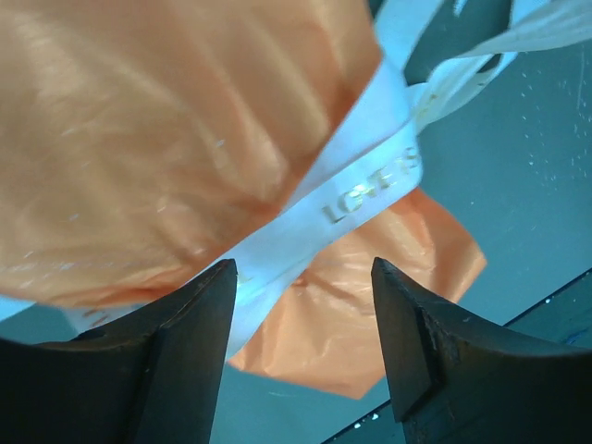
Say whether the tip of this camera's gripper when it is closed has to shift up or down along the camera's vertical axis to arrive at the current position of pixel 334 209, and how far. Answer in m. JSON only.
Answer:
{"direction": "up", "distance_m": 0.025}

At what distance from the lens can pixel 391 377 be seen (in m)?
0.118

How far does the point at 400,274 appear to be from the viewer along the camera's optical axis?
12.4cm

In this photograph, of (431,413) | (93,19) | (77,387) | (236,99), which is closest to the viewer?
(77,387)

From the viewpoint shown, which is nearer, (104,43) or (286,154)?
(104,43)

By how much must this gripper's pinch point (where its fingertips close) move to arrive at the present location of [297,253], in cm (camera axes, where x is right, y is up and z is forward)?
(-0.3, 0.4, 2.5)

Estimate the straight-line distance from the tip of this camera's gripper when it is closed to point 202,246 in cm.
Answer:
5.5

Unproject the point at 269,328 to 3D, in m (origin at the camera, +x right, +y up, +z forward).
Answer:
(-0.017, -0.058, 0.198)

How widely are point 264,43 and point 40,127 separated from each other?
9.2 centimetres

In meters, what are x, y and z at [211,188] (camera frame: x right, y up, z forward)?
(-0.041, 0.016, 0.165)

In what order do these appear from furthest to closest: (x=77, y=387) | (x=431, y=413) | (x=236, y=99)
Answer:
1. (x=236, y=99)
2. (x=431, y=413)
3. (x=77, y=387)

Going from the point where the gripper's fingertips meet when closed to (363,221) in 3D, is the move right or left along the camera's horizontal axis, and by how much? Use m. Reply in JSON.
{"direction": "right", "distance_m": 0.028}

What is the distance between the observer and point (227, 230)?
0.174 metres

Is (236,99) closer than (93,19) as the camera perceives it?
No

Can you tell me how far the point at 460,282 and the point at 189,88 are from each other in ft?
0.535

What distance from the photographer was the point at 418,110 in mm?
213

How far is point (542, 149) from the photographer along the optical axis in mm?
265

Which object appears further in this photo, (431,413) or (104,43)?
(104,43)

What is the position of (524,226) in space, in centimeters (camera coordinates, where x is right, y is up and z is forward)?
(17.9, -0.3, 28.6)

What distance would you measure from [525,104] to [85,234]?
0.912ft

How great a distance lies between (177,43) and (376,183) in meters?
0.101

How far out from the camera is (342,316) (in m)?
0.205

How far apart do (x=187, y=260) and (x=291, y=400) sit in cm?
16.3

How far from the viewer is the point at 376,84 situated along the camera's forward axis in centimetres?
15.6

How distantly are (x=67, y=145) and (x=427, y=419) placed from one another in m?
0.148

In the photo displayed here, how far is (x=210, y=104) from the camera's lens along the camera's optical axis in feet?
0.502

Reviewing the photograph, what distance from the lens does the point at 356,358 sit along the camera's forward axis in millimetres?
218
